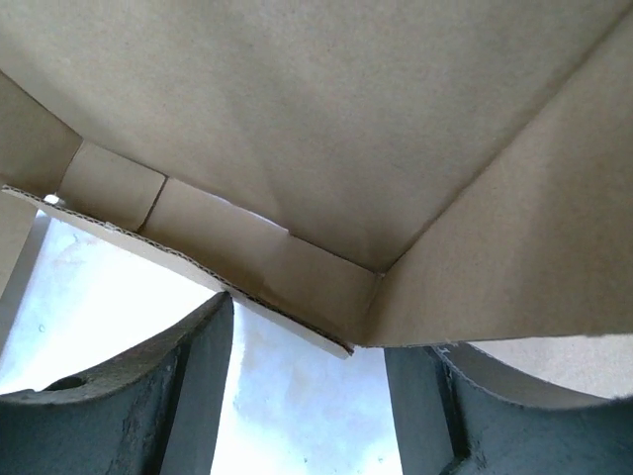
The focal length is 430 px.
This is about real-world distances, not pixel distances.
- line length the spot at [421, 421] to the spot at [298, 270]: 7 cm
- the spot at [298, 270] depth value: 15 cm
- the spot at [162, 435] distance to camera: 8 cm
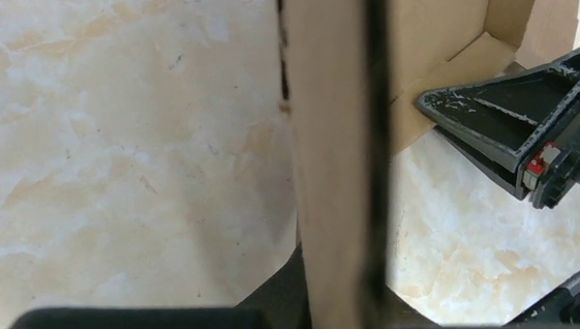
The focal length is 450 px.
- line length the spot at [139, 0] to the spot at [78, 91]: 6 cm
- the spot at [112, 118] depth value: 23 cm
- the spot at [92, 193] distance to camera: 22 cm
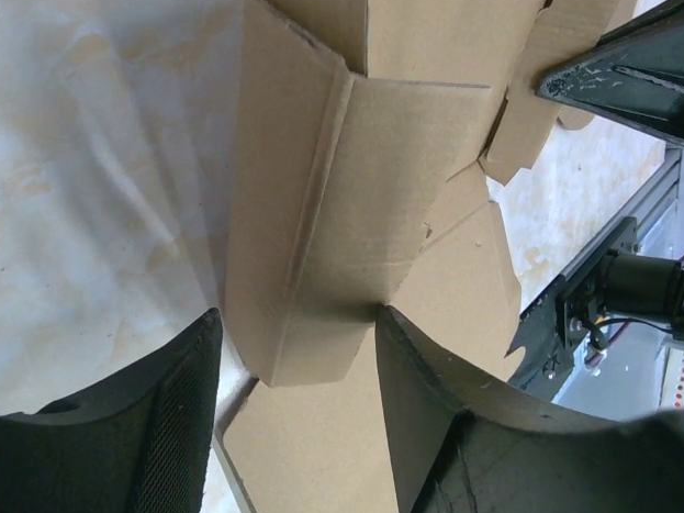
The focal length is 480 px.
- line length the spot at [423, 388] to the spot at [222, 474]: 15 cm
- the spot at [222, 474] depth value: 20 cm
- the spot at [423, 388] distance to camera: 9 cm
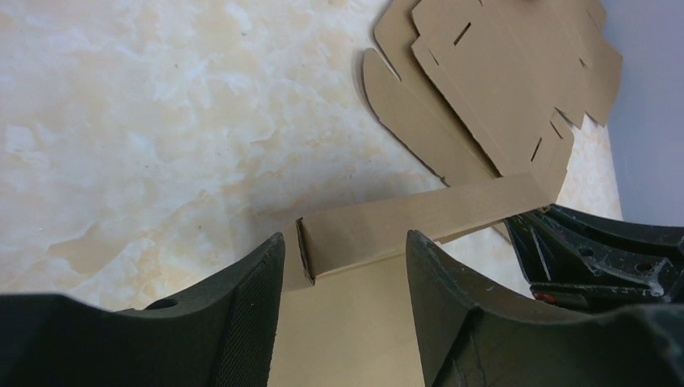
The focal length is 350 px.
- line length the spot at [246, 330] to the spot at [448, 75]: 39 cm
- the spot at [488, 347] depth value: 6 cm
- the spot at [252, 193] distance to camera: 29 cm
